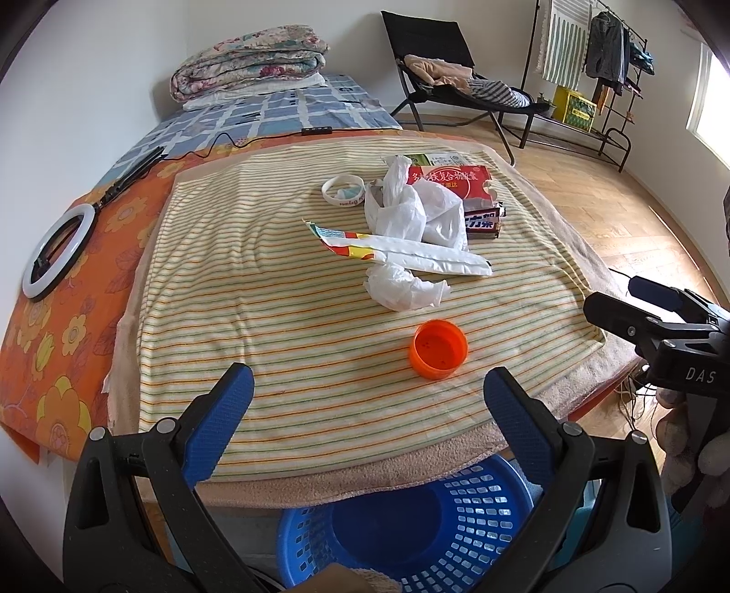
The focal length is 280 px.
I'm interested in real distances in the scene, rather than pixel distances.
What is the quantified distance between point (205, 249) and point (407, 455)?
0.299 metres

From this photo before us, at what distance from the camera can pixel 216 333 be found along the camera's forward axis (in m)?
0.226

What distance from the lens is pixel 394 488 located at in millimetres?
169

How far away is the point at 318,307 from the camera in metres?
0.251

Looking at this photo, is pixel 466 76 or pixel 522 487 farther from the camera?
pixel 466 76

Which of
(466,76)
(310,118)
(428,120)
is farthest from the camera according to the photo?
(428,120)

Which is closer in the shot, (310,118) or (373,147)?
(373,147)

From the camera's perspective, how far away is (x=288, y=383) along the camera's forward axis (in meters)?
0.208

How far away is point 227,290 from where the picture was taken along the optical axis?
0.255m

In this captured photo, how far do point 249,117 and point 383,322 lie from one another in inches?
33.32

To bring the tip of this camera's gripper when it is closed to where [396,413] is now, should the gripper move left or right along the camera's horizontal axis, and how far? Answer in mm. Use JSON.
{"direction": "right", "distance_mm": 23}

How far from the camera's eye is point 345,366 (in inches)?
8.69

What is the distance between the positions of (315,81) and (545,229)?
1205mm

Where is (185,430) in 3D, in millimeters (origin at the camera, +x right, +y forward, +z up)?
(-54, 63, -42)

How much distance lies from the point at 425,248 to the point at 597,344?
22.9cm

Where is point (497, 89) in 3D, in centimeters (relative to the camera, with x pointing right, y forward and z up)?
(51.5, 81.3, 78.0)

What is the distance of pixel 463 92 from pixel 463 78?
28.8 centimetres

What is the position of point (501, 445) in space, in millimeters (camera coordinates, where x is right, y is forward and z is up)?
(110, 185, -129)

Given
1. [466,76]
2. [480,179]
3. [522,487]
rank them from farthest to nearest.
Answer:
[466,76] > [480,179] > [522,487]

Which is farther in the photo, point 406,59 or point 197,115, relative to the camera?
point 406,59

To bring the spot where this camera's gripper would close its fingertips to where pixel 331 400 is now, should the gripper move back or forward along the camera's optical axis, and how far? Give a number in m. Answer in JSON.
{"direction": "forward", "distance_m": 0.071}

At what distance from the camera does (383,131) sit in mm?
587

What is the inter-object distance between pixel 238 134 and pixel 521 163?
1.408 metres

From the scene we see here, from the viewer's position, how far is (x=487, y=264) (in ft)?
0.927

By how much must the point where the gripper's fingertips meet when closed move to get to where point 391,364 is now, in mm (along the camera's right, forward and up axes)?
(20, 93, -28)

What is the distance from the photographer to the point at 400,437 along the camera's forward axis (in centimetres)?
18.6

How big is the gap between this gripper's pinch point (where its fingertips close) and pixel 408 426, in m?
0.098
